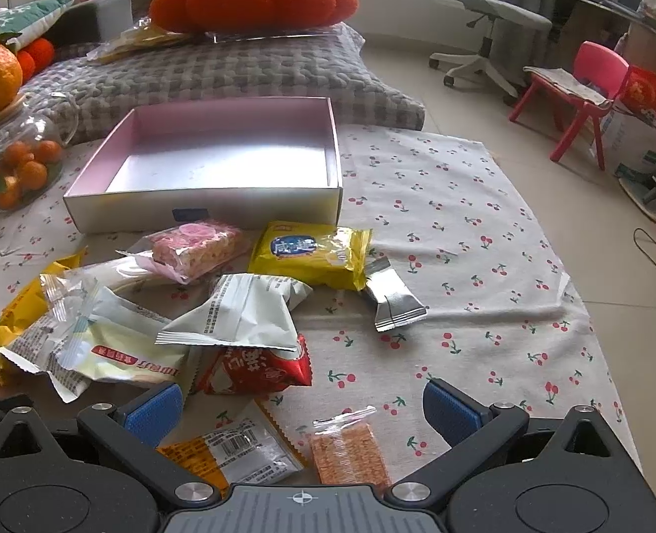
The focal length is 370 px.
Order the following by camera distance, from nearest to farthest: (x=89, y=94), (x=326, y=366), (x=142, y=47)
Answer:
1. (x=326, y=366)
2. (x=89, y=94)
3. (x=142, y=47)

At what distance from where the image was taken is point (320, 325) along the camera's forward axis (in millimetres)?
253

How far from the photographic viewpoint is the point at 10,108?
0.28 metres

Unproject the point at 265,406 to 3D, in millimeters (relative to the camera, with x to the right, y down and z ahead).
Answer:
(-37, 84, 209)

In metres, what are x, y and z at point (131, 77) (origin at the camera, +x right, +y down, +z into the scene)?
(-0.275, -0.280, 0.429)

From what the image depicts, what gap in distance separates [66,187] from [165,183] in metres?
0.14

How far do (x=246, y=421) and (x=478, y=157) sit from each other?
1.375 ft

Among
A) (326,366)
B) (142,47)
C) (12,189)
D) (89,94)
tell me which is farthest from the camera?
(142,47)

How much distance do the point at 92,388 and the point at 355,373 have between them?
178 mm

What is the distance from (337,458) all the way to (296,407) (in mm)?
48

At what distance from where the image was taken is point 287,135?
43.0 centimetres

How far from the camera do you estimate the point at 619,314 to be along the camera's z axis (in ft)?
2.29

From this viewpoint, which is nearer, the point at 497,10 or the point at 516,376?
the point at 516,376

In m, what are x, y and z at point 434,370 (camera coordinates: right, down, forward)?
(0.072, 0.068, 0.233)

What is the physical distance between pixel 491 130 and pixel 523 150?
6.23 inches

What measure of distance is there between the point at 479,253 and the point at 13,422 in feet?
1.11

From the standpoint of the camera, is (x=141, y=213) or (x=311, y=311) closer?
(x=311, y=311)

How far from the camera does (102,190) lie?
33.7cm

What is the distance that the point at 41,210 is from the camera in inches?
13.09

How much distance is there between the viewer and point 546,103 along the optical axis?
1.52 m

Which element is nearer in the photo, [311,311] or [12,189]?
[311,311]

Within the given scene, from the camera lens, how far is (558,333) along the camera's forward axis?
25.8 centimetres

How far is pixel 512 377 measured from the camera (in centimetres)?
23.2
